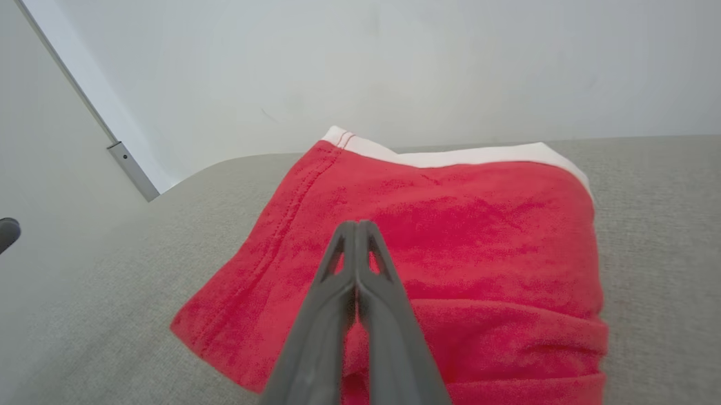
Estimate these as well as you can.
1. what is distance of the surface at x=139, y=324 to the camera
(in centimeters)
23.5 centimeters.
2. what is distance of the surface at x=613, y=307 to the camera
(in centimeters)
14.4 centimeters.
3. Along the viewing direction, how far away is the surface at x=688, y=341? (in centimeters)
12.4 centimeters.
4. Between the surface at x=686, y=379 and the surface at x=139, y=324, how far is it? (in centimeters)
29.7 centimeters.
5. The surface at x=686, y=379 and the surface at x=612, y=174: how much farther off is the second one? (in centimeters)
10.4 centimeters.
6. Tell me the distance from the camera to the surface at x=214, y=239. (in centimeters)
29.5 centimeters.
7. Find the distance between the surface at x=36, y=352 and the camera. (in centimeters)
25.3 centimeters.
8. distance the surface at x=214, y=239 and the surface at x=36, y=352
(in centimeters)
15.3 centimeters.
